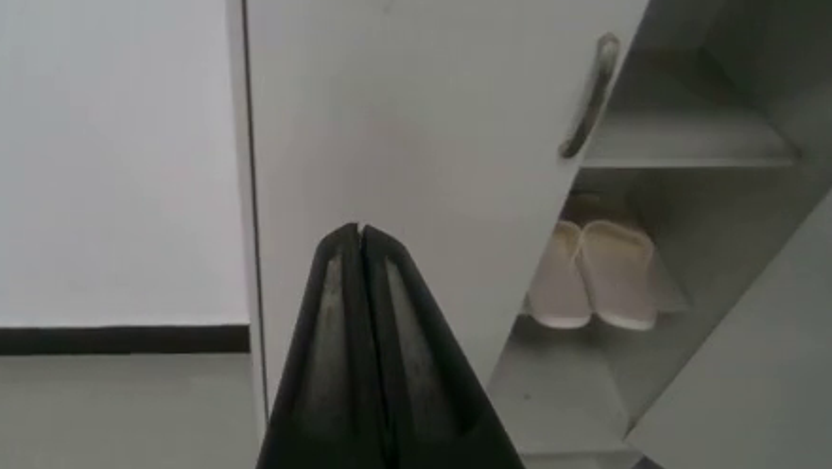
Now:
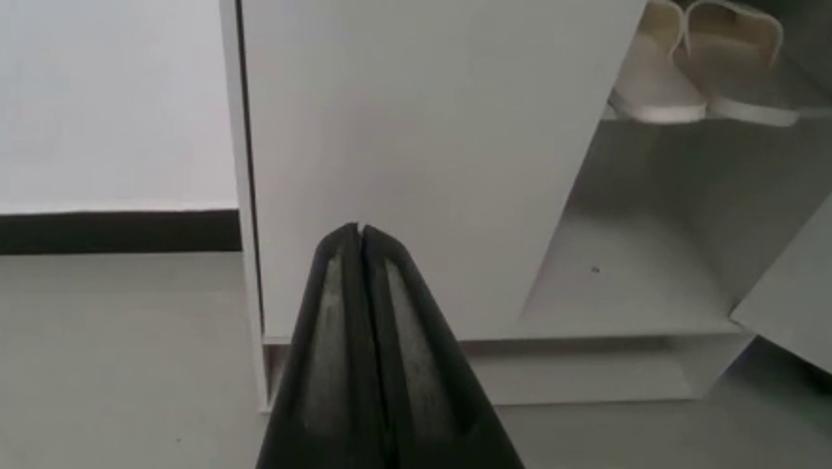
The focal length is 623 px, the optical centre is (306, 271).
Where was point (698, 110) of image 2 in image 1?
[584, 319]
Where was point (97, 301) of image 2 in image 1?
[133, 399]
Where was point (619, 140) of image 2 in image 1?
hidden
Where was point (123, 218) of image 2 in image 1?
[154, 330]
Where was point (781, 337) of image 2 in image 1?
[660, 457]
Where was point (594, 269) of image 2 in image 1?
[525, 394]
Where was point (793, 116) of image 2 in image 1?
[650, 322]
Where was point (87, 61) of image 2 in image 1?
[133, 229]
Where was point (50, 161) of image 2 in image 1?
[97, 292]
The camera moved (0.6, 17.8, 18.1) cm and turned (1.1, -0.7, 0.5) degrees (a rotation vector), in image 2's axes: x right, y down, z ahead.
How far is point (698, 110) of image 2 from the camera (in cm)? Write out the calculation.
Same point in image 1: (584, 319)
Lens distortion: small
Corrected for the turn = (584, 319) rotated by (-1.1, 0.7, -0.5) degrees = (594, 329)
Shift in y = 329 - 110 = 219 px
Pixels from centre = 329 - 271 = 58 px
Depth = (focal length * move down - pixels from centre * move ahead) / shift = (623 * 17.8 - 58 * 18.1) / 219 = (11089.4 - 1049.8) / 219 = 10039.6 / 219 = 45.8 cm
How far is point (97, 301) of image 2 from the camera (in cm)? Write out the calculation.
Same point in image 1: (133, 399)
Lens distortion: small
Corrected for the turn = (133, 399) rotated by (-1.1, 0.7, -0.5) degrees = (142, 413)
Shift in y = 413 - 301 = 112 px
Pixels from centre = 413 - 271 = 142 px
Depth = (focal length * move down - pixels from centre * move ahead) / shift = (623 * 17.8 - 142 * 18.1) / 112 = (11089.4 - 2570.2) / 112 = 8519.2 / 112 = 76.1 cm
